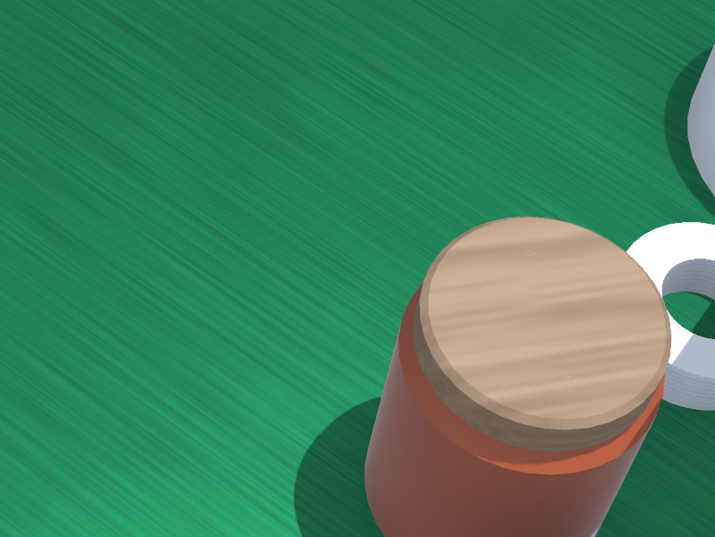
how far between point column 562, row 170 and the jar at column 517, row 386
Report lengths in inches. Just the number.
7.4
how much behind the jar at column 517, row 386 is point column 562, row 170
Report lengths in inches. Just the number.
6.8
How far back from the lens is point column 397, row 295 in inches? Just the number.
23.5
How far does point column 577, row 522 sit from point column 92, row 421 in inches? Just the number.
6.0
What's the distance between point column 331, row 327 and point column 321, row 484 in inches? Just the number.
2.3
Judge whether point column 321, row 484 lies more than 10 inches away from the camera. Return a boolean.
true
What distance is point column 331, row 327 from the camera at in inches? Just the number.
23.1
Please give distance of point column 397, row 295 from point column 548, row 493. Report lengths in inches. Just the number.
5.2
